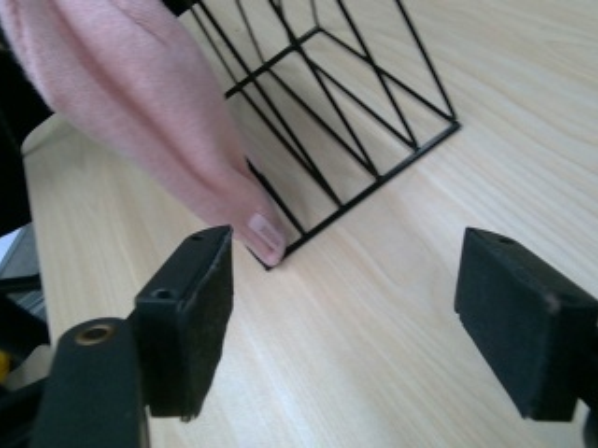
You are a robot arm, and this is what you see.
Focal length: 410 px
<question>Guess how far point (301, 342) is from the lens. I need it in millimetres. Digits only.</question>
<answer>238</answer>
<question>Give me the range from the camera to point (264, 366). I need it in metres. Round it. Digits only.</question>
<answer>0.24</answer>
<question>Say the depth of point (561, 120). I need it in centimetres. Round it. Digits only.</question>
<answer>24</answer>
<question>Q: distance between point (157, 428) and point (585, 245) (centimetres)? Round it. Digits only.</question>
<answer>26</answer>
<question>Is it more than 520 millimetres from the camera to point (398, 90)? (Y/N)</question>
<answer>N</answer>
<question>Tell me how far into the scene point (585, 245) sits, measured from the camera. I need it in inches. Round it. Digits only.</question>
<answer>8</answer>
